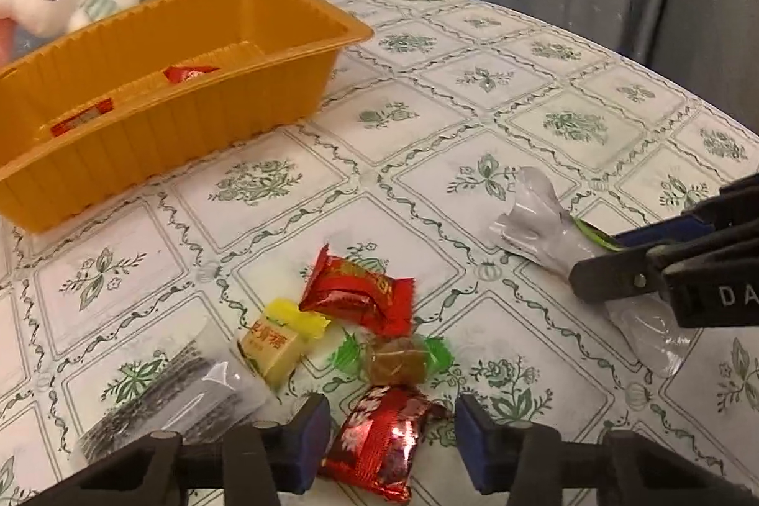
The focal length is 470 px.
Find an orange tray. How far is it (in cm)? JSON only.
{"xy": [270, 38], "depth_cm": 33.7}
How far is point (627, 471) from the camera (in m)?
0.074
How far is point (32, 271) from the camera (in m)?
0.210
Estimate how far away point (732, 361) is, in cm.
17.7
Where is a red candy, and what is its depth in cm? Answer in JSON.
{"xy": [370, 456], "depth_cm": 14.5}
